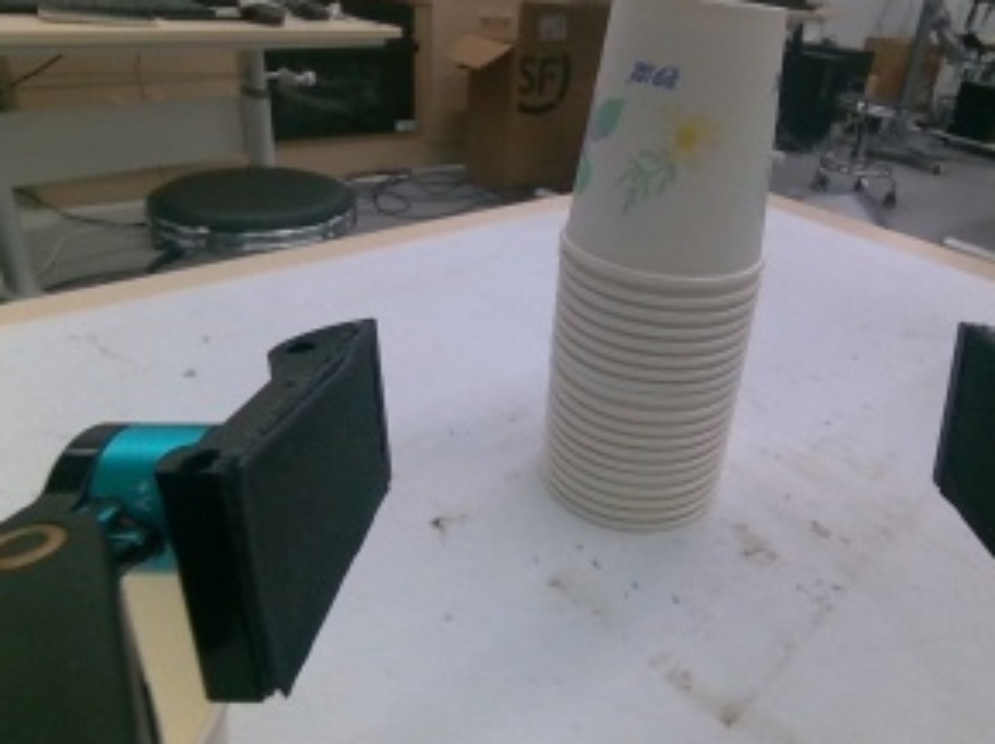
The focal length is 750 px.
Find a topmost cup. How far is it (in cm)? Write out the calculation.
Position in the image: (670, 193)
Endpoints: (590, 124), (770, 145)
Span in the image = √((770 - 590)² + (145 - 124)²) = 181 px
Physical span ≈ 5.6 cm
Depth = focal length · physical span / span in the image = 750 · 5.6 / 181 = 23.2 cm
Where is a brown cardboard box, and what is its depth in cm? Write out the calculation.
Position in the image: (533, 73)
Endpoints: (519, 188), (528, 6)
Span in the image = √((528 - 519)² + (188 - 6)²) = 182 px
Physical span ≈ 60.6 cm
Depth = focal length · physical span / span in the image = 750 · 60.6 / 182 = 249.7 cm
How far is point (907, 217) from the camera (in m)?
3.076
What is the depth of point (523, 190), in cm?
274.8
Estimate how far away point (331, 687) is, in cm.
20.8
